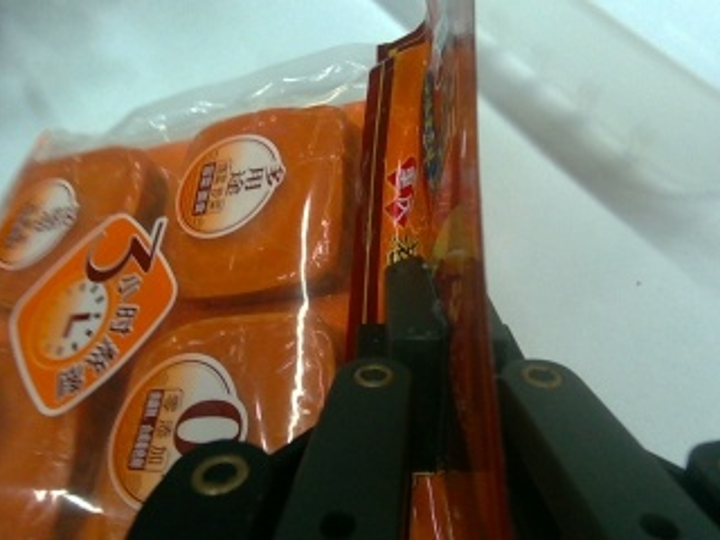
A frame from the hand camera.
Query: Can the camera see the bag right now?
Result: yes
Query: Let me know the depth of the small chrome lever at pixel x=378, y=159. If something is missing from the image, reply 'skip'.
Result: skip
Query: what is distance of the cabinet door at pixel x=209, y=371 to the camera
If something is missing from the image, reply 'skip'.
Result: skip
